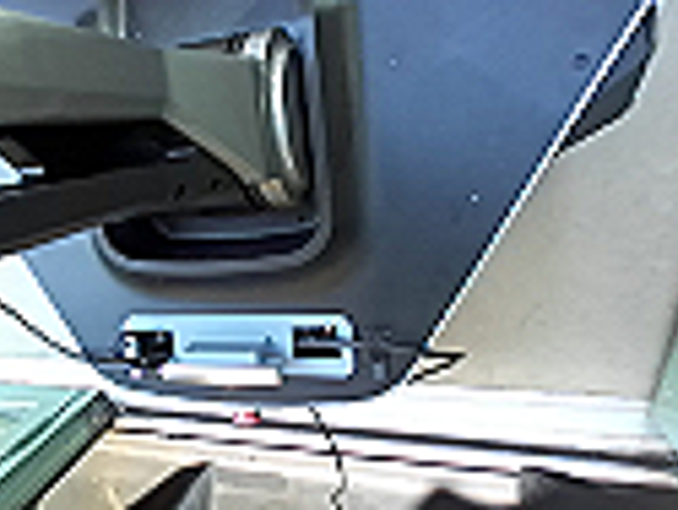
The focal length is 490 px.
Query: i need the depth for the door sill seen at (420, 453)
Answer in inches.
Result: Estimated at 32.0in.
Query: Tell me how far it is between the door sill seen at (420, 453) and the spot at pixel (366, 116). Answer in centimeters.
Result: About 61.9cm.
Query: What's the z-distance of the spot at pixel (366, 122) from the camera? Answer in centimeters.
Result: Depth: 38.7cm.
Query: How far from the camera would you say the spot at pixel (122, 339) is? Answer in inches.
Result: Approximately 19.8in.
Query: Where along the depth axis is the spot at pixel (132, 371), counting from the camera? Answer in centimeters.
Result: It's roughly 50.5cm from the lens.
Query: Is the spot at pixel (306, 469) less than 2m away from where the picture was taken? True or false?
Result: true
